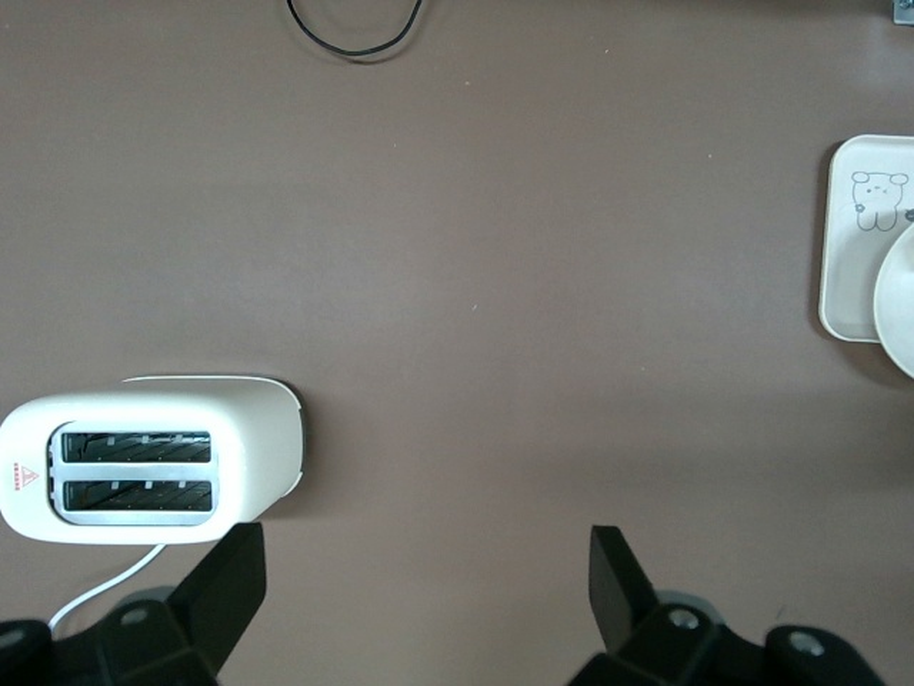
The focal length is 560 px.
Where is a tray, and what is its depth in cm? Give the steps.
Location: (871, 179)
Edges: (860, 340), (875, 136)
Apparent size = sqrt((875 - 860)**2 + (340 - 136)**2) = 205 px
Real size ~ 22.1 cm
Distance from the camera = focal length * real size / apparent size = 560 * 22.1 / 205 = 60.4 cm
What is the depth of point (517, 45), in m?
0.60
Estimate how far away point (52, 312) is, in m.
0.61
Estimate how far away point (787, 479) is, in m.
0.60
